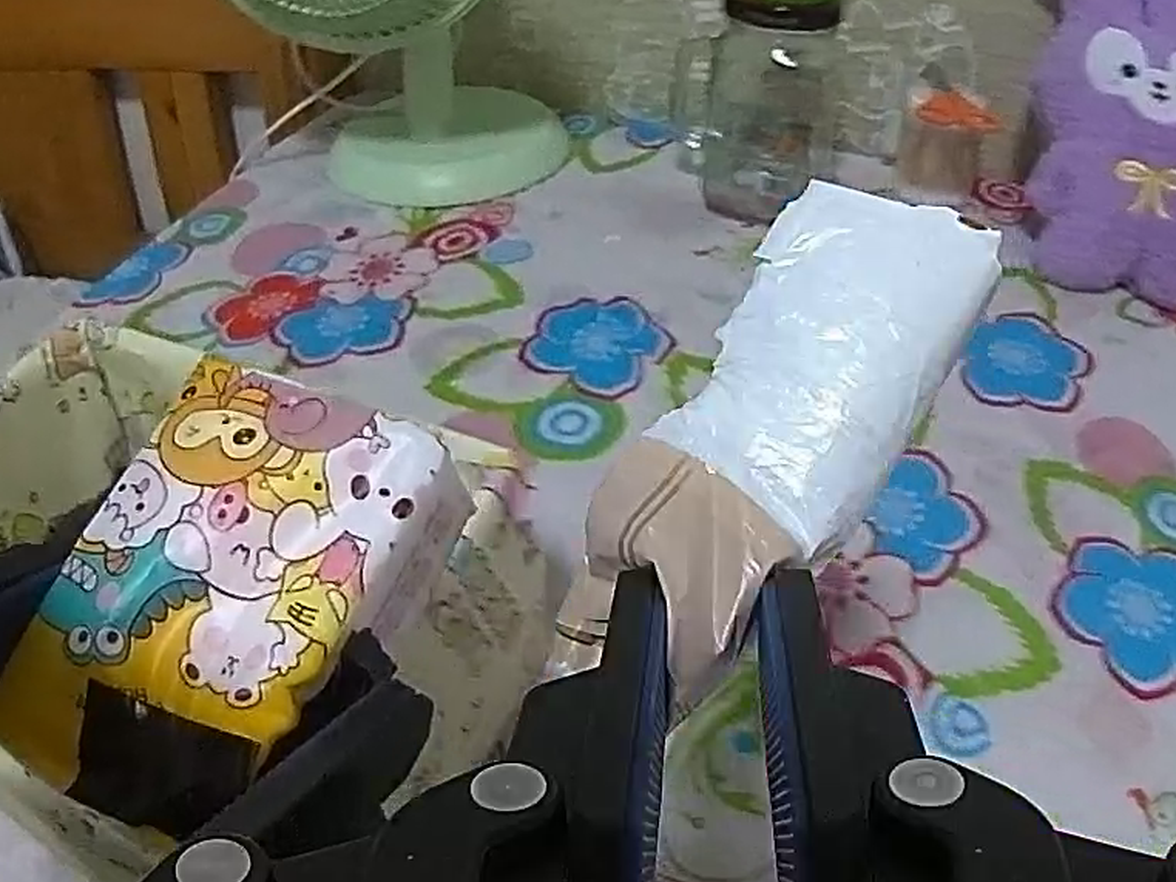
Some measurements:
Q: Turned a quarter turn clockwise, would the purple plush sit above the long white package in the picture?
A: no
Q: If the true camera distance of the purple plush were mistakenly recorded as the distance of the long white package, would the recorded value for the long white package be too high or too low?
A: too high
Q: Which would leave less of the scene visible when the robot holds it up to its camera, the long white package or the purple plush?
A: the purple plush
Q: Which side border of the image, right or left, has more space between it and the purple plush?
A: left
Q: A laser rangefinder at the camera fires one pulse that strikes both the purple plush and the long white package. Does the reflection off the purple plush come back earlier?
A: no
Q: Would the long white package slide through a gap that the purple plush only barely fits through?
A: yes
